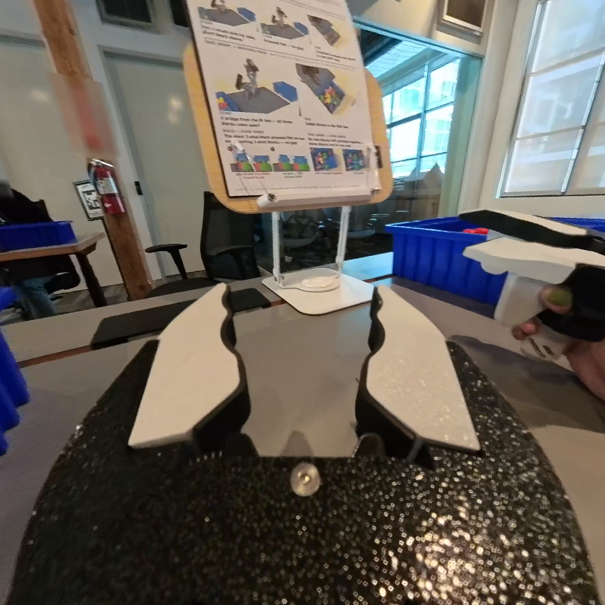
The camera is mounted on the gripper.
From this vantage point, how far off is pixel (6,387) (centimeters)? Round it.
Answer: The depth is 22 cm.
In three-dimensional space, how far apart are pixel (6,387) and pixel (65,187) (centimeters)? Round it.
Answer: 370 cm or so.
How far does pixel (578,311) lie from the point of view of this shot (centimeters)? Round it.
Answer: Approximately 17 cm.
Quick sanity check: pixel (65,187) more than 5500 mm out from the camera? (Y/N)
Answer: N
